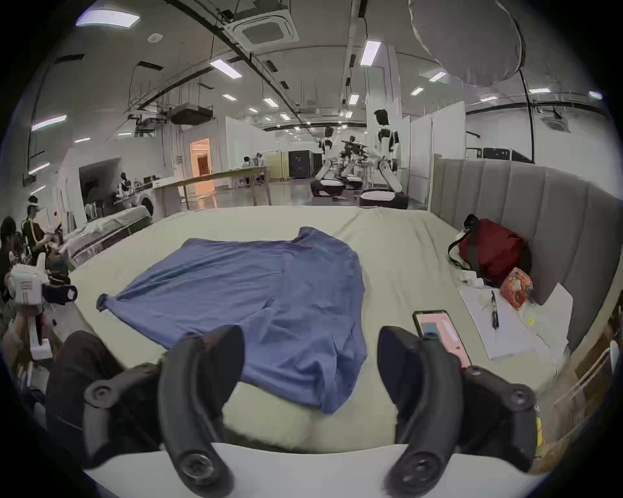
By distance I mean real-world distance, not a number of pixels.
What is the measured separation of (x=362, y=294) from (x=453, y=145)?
9.406 ft

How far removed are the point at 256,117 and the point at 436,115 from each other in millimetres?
7611

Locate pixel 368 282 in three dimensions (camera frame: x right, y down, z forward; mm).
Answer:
(134, 77, 413)

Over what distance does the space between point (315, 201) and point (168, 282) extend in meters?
3.50

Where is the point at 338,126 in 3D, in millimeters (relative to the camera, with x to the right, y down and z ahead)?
(1198, -5518, 7037)

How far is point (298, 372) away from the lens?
0.20 meters

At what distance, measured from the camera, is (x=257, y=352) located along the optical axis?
237 mm

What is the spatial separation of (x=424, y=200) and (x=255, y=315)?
3655 mm

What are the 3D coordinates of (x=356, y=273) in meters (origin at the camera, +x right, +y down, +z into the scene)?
(0.103, 0.055, 0.412)

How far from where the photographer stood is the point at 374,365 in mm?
228

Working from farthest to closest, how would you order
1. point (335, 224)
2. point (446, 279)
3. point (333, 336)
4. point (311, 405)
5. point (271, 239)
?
point (335, 224), point (271, 239), point (446, 279), point (333, 336), point (311, 405)

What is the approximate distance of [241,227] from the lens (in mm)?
812

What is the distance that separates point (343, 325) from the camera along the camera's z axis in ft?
0.93

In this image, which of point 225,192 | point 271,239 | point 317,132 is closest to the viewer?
point 271,239

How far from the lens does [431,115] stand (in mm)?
2173

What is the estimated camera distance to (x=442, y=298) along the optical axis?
1.090 feet

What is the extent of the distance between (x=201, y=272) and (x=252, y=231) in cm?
34.2

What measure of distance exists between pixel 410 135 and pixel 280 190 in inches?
153.74

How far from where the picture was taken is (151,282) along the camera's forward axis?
0.38 m

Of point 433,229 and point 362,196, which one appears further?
point 362,196

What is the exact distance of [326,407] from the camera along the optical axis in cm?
16.3

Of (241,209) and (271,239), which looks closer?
(271,239)

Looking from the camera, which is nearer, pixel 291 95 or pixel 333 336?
pixel 333 336
